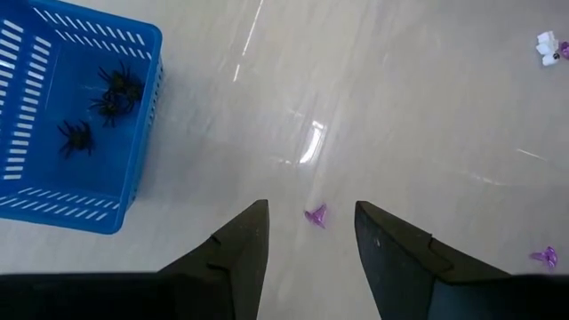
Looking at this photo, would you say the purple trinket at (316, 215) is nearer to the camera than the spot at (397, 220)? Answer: nope
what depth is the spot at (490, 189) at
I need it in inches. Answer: 12.1
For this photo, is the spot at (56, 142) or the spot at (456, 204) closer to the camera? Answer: spot at (56, 142)
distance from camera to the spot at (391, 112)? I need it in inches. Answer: 11.4
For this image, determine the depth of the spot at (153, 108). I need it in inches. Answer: 9.9
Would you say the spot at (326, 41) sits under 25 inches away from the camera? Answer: yep
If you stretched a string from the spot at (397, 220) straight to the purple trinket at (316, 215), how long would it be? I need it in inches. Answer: 7.7
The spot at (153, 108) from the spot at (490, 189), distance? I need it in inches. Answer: 13.8
